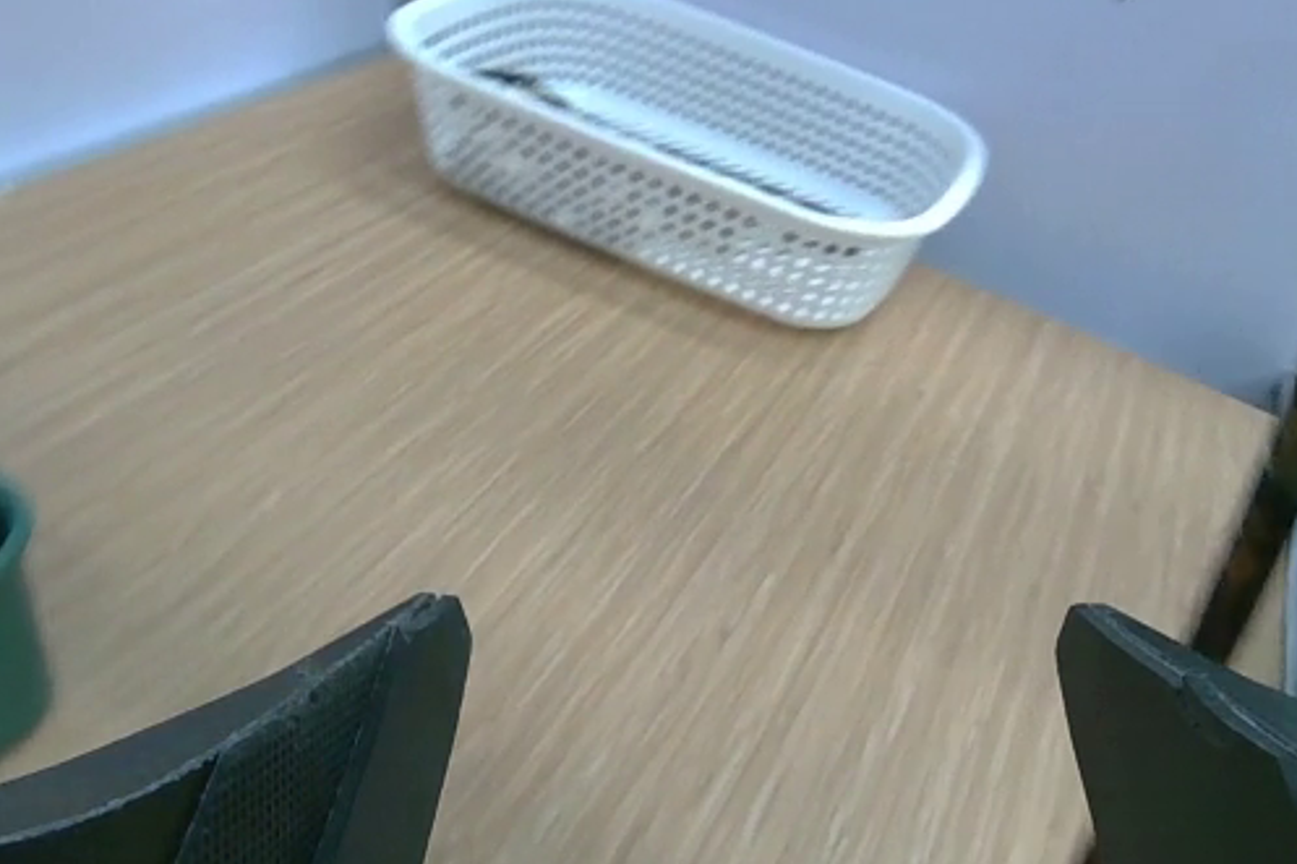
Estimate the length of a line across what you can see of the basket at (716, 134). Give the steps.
Real size ≈ 34.0 cm
Opposite edges: (390, 25), (923, 238)
Size in the image = √((923 - 390)² + (238 - 25)²) = 574 px
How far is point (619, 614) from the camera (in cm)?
42.7
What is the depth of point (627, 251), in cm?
62.0
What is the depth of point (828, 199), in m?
0.75
